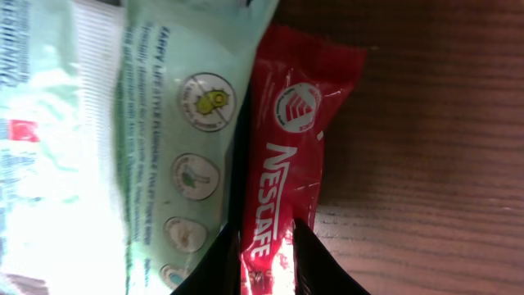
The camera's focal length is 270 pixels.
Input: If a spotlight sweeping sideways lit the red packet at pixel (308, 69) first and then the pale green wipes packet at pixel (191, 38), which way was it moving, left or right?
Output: Left.
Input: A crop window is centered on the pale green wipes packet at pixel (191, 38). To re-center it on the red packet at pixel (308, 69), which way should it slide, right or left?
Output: Right.
